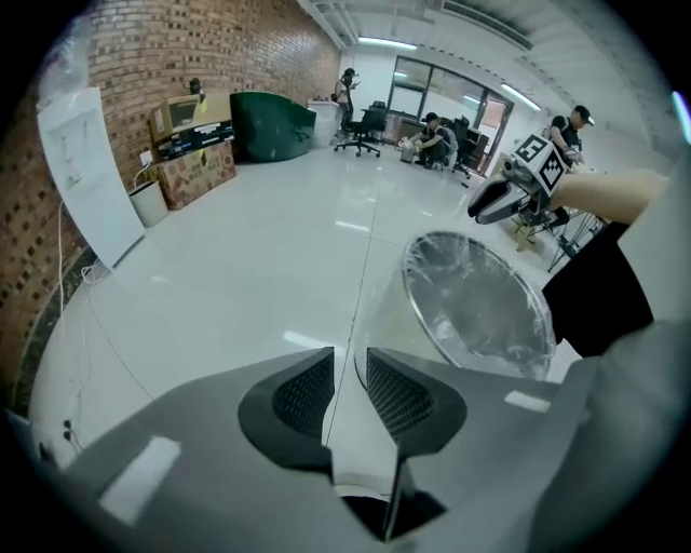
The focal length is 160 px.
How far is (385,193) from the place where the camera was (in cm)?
109.9

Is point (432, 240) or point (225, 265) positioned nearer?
point (432, 240)

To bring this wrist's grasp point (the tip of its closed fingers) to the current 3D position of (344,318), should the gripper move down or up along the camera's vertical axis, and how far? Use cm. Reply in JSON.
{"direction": "down", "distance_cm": 7.6}

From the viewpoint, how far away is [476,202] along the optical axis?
0.25 meters

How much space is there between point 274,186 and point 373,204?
2.234 feet

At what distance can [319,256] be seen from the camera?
0.59 m

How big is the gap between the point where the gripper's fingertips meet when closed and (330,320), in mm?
341

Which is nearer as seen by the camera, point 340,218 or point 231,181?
point 340,218

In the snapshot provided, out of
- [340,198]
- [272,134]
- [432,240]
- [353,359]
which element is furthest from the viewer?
[272,134]

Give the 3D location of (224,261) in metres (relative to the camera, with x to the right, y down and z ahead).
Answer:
(-0.458, -0.037, 0.518)

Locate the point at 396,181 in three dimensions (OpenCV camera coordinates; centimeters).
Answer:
(44.7, -83.0, 136.1)

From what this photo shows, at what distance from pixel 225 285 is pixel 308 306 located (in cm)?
29.0

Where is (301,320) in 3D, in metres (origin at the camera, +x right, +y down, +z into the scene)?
(-0.126, 0.132, 0.426)

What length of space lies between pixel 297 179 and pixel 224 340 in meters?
1.16

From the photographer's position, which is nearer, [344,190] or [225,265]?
[225,265]

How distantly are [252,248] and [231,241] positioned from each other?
12.1 cm

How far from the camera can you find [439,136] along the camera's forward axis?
6.666 ft

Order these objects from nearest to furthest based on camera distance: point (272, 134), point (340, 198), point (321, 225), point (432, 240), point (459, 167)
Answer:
point (432, 240) < point (321, 225) < point (340, 198) < point (272, 134) < point (459, 167)

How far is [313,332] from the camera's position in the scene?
409 mm

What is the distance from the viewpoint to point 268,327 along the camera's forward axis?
0.40 m

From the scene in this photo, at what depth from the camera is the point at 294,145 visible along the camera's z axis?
144.9 centimetres

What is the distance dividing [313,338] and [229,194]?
1078mm

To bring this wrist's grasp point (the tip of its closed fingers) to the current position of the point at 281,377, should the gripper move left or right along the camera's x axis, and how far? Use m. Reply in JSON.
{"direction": "left", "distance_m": 0.042}

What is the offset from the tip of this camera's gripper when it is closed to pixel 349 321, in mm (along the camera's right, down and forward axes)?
(-5, 84, 333)

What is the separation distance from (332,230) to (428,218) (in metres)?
0.63

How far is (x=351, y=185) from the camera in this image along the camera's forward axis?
3.712 feet

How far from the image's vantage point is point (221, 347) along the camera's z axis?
33.8 centimetres
